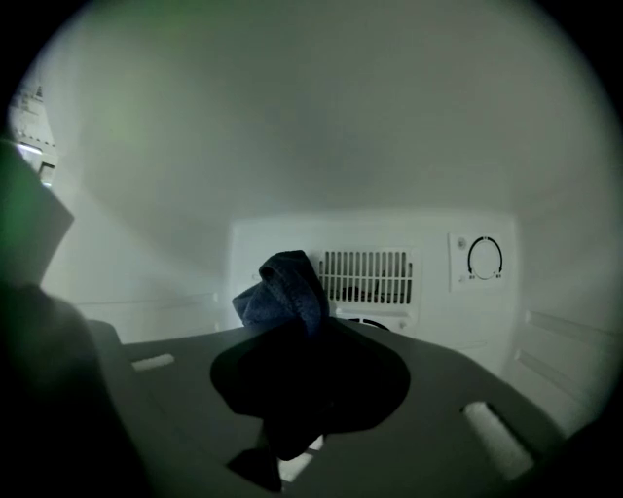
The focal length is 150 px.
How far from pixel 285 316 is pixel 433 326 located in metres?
0.130

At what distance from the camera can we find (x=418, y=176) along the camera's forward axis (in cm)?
7.5

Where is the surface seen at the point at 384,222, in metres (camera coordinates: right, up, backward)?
(0.064, 0.022, -0.124)

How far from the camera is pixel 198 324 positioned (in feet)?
0.445

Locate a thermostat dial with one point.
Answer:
(485,258)

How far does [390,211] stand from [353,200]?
0.036m

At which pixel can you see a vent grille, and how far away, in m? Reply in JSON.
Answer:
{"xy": [368, 276], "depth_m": 0.127}

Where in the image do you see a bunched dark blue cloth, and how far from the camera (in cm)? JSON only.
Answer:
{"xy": [287, 287], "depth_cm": 10.2}

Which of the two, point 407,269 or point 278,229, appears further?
point 278,229

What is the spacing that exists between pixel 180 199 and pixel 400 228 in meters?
0.204

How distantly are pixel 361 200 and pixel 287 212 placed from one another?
2.95 inches

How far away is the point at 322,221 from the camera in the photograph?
0.144m

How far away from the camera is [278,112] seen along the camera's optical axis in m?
0.042

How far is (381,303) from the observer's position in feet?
0.393

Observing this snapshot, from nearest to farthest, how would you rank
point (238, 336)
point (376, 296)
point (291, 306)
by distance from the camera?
point (238, 336)
point (291, 306)
point (376, 296)

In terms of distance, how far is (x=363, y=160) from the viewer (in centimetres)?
6.9

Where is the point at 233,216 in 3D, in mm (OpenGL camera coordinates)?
(-98, 36, -164)

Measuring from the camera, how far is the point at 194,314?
13.3cm

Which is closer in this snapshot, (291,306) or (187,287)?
(291,306)

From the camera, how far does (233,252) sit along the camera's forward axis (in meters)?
0.181
